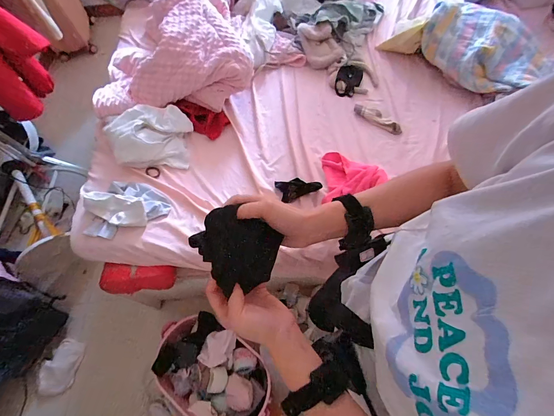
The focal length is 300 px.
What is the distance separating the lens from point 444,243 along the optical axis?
0.260 meters

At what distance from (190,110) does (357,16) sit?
2.718 feet

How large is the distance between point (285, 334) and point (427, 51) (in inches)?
47.69

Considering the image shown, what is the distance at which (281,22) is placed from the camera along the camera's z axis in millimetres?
1306

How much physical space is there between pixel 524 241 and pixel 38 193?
6.439 ft

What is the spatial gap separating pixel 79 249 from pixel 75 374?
777 mm

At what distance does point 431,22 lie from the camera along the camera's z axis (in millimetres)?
1109

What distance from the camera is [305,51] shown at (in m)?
1.195

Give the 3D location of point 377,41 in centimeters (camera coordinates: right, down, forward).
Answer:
(42.3, -69.7, 125.9)

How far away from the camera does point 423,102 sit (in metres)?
1.088

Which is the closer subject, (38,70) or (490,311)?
(490,311)

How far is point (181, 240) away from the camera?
852 millimetres

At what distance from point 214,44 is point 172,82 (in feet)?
0.625

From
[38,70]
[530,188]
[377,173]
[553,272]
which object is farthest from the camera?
[38,70]

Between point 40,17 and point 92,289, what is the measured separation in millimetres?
1387

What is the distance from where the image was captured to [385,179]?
860 mm

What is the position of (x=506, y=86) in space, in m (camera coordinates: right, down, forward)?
(0.791, -0.417, 1.035)

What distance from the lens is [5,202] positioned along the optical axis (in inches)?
59.62

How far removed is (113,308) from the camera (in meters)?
1.421

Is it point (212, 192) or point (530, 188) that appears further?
point (212, 192)

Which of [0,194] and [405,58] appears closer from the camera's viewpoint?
[405,58]

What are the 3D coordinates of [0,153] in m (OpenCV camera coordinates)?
(-1.298, -0.258, 1.415)

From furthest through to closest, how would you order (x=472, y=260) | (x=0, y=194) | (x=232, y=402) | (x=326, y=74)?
(x=0, y=194)
(x=326, y=74)
(x=232, y=402)
(x=472, y=260)
